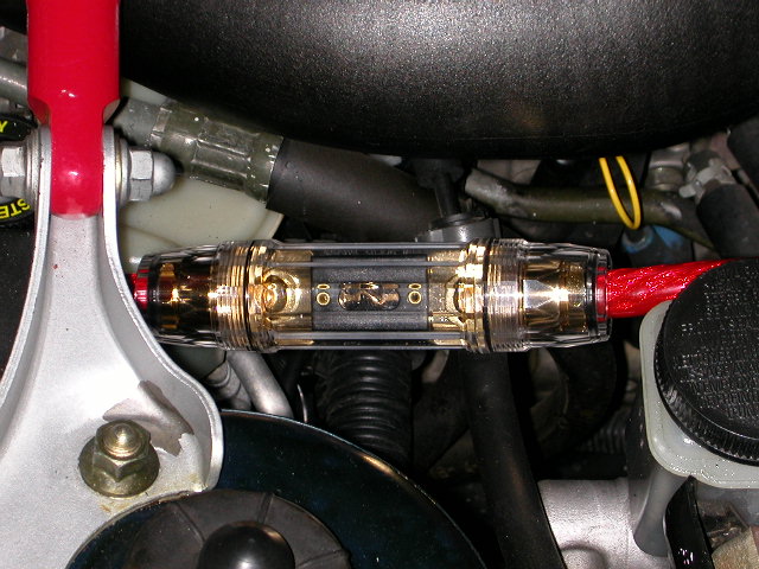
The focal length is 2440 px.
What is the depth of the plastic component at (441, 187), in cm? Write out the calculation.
Opposite edges: (440, 159), (440, 218)
True size ≈ 2.1 cm
Size in the image = 218 - 159 = 59 px
Distance from the camera = focal length * true size / size in the image = 2440 * 2.1 / 59 = 86.8 cm
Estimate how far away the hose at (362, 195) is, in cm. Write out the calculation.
Opposite edges: (274, 164), (431, 225)
True size ≈ 5.9 cm
Size in the image = sqrt((431 - 274)^2 + (225 - 164)^2) = 168 px
Distance from the camera = focal length * true size / size in the image = 2440 * 5.9 / 168 = 85.7 cm
